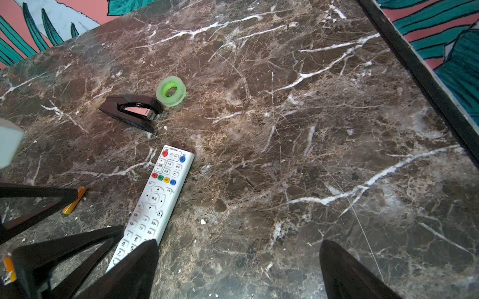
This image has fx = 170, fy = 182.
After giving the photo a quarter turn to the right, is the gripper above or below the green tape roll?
below
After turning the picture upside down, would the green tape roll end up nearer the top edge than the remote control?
no
